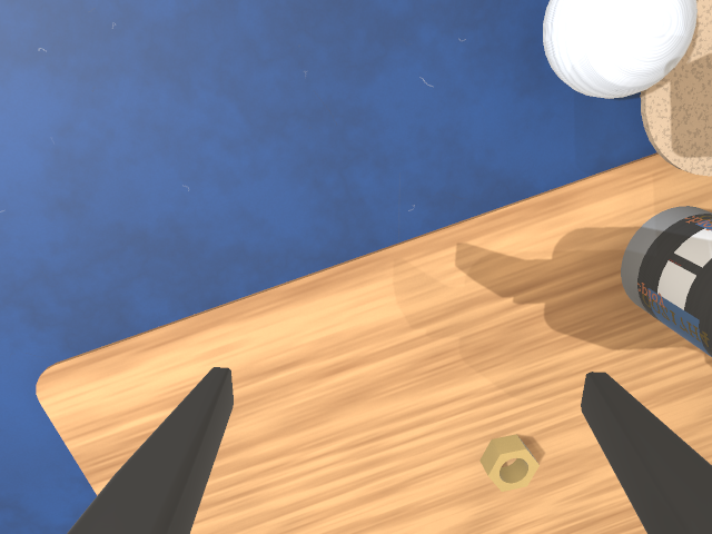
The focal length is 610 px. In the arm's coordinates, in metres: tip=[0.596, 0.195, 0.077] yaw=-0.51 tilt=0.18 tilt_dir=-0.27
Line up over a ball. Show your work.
Ball: at (616, 42)
Spot straight below the gripper: (329, 210)
Offset right in the picture ≈ 0.101 m
Offset up in the picture ≈ 0.074 m
Picture right, in the arm's axes = (cos(yaw), sin(yaw)) = (cos(-0.51), sin(-0.51)) = (0.873, -0.488)
Picture up, in the arm's axes = (-sin(yaw), cos(yaw)) = (0.488, 0.873)
Move = offset right · picture right + offset up · picture up = 0.101 · (0.873, -0.488) + 0.074 · (0.488, 0.873) = (0.124, 0.015) m
Goal = tip + move = (0.596, 0.195) + (0.124, 0.015) = (0.720, 0.210) m
Length of the move = √(0.124² + 0.015²) = 0.125 m
Lined up before moving (within 0.02 m)? 0.125 ≥ 0.02, so no
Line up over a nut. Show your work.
Nut: at (513, 471)
Spot straight below the gripper: (329, 210)
Offset right in the picture ≈ 0.102 m
Offset up in the picture ≈ -0.154 m
Picture right, in the arm's axes = (cos(yaw), sin(yaw)) = (cos(-0.51), sin(-0.51)) = (0.873, -0.488)
Picture up, in the arm's axes = (-sin(yaw), cos(yaw)) = (0.488, 0.873)
Move = offset right · picture right + offset up · picture up = 0.102 · (0.873, -0.488) + (-0.154) · (0.488, 0.873) = (0.014, -0.184) m
Goal = tip + move = (0.596, 0.195) + (0.014, -0.184) = (0.610, 0.011) m
Length of the move = √(0.014² + (-0.184)²) = 0.185 m
Lined up before moving (within 0.02 m)? 0.185 ≥ 0.02, so no
